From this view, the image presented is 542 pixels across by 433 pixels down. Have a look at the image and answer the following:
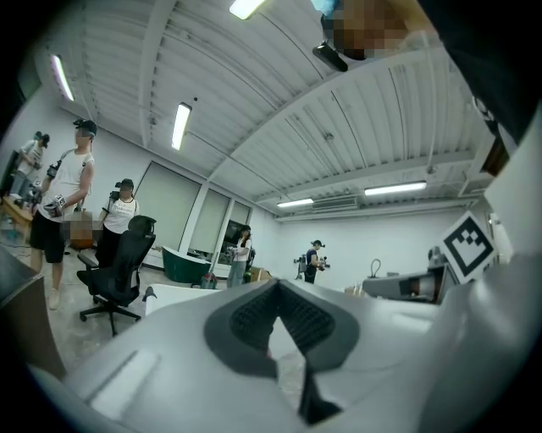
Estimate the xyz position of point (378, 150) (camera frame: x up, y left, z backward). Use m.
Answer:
(1.028, -1.650, -1.546)

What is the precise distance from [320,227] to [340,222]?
0.668 m

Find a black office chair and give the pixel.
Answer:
[118,265]

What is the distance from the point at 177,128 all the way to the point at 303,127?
6.280 feet

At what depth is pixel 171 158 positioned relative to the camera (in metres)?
2.482

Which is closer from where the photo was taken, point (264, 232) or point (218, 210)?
point (218, 210)

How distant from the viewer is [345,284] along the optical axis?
9.498 ft

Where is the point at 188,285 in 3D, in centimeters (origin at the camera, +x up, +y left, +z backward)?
(-148.1, 180.3, -221.6)

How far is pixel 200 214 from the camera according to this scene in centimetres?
327.3

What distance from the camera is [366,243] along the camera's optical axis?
9.591 feet

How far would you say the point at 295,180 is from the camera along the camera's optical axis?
9.636ft

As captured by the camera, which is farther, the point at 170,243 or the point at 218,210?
the point at 218,210

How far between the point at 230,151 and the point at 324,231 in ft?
11.157

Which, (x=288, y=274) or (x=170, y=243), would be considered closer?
(x=170, y=243)

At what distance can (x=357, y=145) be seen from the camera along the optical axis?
161.0 cm

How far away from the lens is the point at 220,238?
3548 millimetres

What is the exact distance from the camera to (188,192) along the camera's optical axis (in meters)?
3.078

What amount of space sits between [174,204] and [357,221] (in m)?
5.003
